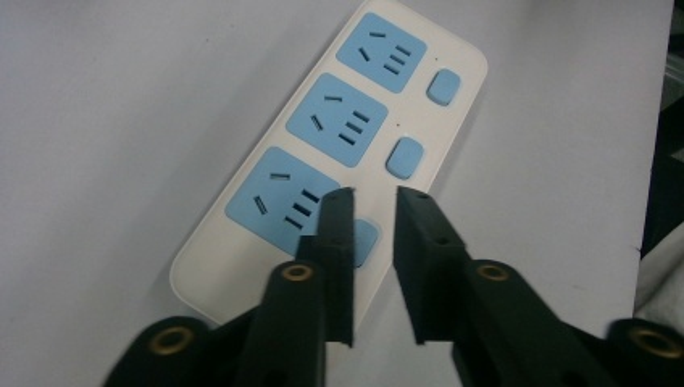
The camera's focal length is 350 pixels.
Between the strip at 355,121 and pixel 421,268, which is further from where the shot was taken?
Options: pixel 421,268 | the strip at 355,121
the strip at 355,121
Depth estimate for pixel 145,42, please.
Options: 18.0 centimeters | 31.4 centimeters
18.0 centimeters
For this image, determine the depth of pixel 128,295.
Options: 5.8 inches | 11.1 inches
5.8 inches
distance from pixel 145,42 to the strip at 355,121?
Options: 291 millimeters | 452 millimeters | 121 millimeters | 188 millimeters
121 millimeters
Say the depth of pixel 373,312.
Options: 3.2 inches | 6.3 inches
6.3 inches
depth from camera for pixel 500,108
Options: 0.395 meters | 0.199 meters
0.199 meters
